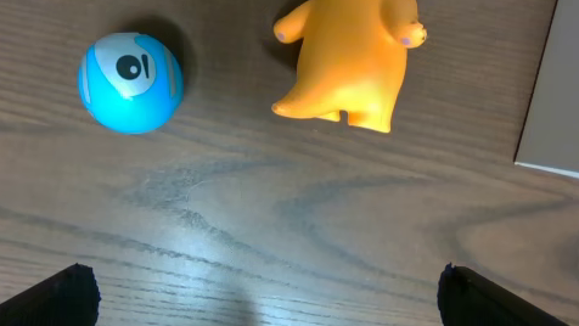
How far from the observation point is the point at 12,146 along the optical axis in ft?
0.83

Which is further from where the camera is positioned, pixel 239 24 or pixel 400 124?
pixel 400 124

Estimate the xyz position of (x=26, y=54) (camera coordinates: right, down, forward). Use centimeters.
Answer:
(-17.4, -7.2, 24.6)

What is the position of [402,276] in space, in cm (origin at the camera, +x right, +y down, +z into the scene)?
(8.1, 8.2, 29.5)

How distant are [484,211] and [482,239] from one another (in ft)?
0.07

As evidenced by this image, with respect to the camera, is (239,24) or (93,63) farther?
(239,24)

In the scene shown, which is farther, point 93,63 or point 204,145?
point 204,145

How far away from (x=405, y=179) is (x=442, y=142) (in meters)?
0.04

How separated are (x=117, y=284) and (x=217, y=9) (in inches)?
7.91

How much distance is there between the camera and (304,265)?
0.935ft

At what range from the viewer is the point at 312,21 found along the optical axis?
0.767 feet

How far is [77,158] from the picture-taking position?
258mm

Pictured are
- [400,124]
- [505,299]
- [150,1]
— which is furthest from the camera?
[400,124]

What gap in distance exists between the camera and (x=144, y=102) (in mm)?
207

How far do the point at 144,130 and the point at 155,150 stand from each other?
0.04m

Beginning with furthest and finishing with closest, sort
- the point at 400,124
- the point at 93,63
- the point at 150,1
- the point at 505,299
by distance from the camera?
the point at 400,124, the point at 150,1, the point at 93,63, the point at 505,299

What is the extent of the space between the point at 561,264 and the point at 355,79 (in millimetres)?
227

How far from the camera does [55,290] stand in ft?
0.26

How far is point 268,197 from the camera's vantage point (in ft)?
0.91

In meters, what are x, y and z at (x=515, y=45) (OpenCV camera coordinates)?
(0.159, -0.083, 0.284)

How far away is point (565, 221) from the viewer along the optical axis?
0.30 meters

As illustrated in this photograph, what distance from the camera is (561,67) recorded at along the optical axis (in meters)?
0.28

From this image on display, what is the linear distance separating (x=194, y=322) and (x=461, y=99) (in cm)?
24.7
